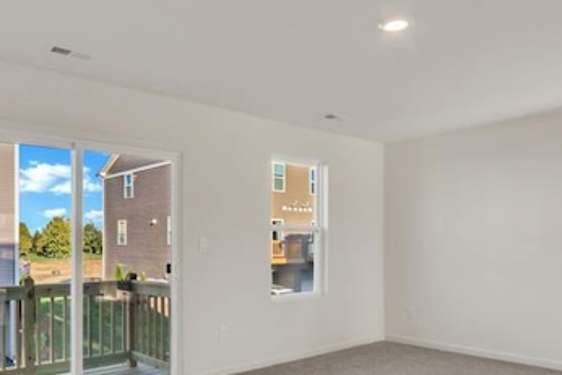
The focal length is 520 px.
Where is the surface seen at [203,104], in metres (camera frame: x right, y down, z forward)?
(-0.71, -0.73, 4.73)

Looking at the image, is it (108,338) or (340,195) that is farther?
(340,195)

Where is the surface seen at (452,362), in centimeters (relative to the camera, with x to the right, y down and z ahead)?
(173, 180, 535)

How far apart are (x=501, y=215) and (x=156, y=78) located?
382cm

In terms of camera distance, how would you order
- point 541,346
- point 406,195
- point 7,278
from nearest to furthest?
point 7,278
point 541,346
point 406,195

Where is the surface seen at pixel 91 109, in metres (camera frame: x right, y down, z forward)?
(-1.47, -0.60, 3.96)

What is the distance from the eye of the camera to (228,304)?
4737mm

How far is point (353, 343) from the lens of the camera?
6054 mm

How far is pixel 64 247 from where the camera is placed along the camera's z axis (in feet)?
12.3

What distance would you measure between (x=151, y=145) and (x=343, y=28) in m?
1.88

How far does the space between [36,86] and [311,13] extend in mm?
2027

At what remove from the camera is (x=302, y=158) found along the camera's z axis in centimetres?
572

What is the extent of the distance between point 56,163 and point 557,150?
4.59 m

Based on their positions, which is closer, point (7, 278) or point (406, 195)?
point (7, 278)

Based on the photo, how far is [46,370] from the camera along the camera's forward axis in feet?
12.4

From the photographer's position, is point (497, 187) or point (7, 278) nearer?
point (7, 278)

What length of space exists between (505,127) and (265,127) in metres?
2.49

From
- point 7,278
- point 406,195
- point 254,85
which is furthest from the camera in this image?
point 406,195

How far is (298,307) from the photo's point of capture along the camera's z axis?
5435mm

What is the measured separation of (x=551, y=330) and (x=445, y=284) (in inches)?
44.4

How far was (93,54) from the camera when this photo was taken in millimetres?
3441

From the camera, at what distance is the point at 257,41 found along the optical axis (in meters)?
3.34

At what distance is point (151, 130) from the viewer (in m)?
4.33
